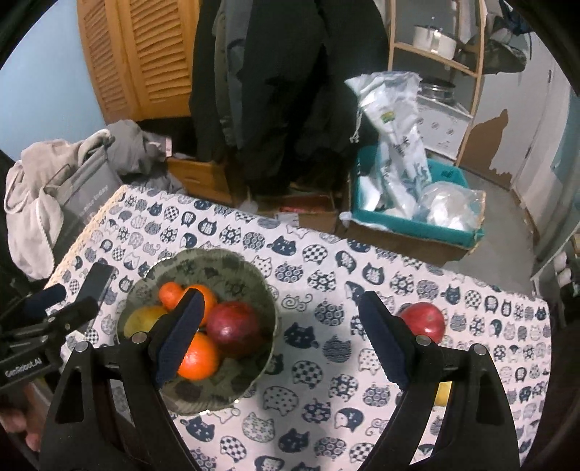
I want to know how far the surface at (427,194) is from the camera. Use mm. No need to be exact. 440 millimetres
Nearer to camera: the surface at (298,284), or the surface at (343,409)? the surface at (343,409)
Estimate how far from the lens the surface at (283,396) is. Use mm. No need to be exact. 215 millimetres
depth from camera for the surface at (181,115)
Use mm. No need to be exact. 653 millimetres
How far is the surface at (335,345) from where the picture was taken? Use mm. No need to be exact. 259 millimetres
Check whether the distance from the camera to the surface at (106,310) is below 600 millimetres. yes
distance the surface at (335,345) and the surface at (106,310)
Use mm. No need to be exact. 403 millimetres
